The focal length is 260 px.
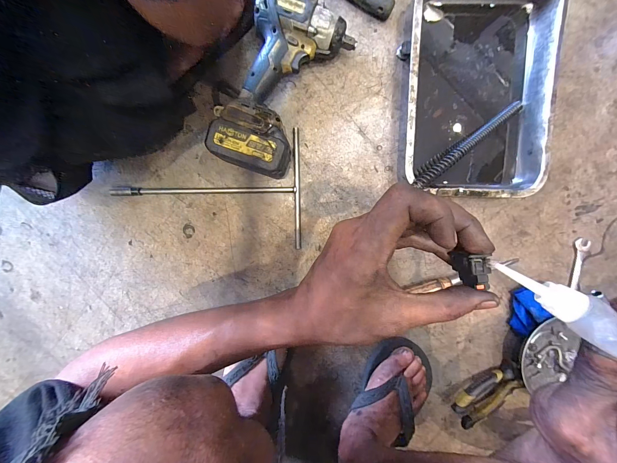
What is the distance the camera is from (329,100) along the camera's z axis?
0.416 meters

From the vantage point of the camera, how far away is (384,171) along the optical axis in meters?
0.426

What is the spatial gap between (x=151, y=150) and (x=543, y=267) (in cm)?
68.1

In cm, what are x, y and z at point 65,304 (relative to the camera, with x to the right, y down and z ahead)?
(-42.5, 12.7, 45.5)

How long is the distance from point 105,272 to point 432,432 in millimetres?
651

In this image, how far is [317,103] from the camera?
0.417 m

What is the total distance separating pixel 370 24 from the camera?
0.406 meters

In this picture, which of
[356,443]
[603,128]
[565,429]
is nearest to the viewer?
[565,429]

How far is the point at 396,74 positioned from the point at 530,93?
0.201 m

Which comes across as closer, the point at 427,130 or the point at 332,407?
the point at 427,130

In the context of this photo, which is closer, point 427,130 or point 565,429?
point 565,429

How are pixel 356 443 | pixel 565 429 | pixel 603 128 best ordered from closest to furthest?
1. pixel 565 429
2. pixel 356 443
3. pixel 603 128

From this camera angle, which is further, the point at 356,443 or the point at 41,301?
the point at 41,301

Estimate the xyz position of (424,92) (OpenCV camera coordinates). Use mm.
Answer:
(181, -218, 407)

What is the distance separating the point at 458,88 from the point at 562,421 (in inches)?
16.90

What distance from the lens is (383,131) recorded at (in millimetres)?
421

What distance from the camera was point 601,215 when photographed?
431 millimetres

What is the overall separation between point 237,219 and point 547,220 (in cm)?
51.8

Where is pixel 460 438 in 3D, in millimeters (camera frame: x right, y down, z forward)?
(280, 382, 479)

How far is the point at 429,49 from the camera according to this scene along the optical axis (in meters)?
0.396

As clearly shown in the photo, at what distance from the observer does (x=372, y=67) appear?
16.14 inches

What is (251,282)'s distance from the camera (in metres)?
0.449

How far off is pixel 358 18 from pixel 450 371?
609mm
